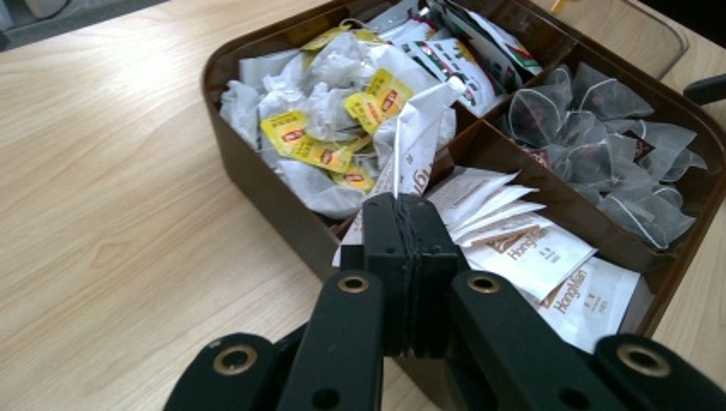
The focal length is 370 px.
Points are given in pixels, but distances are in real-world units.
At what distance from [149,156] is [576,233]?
0.886 ft

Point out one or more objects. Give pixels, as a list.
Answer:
- white sachet [418,142]

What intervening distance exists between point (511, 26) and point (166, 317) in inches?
12.70

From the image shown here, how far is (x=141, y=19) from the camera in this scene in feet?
1.008

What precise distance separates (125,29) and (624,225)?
38.3 centimetres

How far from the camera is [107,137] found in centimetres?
24.4

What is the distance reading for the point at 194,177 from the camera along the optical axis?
0.238m

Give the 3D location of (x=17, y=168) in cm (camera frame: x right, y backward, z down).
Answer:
(-21.0, -22.5, -2.3)

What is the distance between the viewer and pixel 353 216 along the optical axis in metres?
0.182

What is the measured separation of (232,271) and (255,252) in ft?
0.056

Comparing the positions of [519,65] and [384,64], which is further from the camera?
[519,65]

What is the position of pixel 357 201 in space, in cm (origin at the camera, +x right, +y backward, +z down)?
(-0.3, -18.0, -0.2)

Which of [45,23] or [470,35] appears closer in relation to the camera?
[470,35]

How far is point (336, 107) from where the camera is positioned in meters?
0.210

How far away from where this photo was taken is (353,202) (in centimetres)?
18.0

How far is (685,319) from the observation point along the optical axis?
239 millimetres

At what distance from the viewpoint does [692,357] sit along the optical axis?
22.7 cm
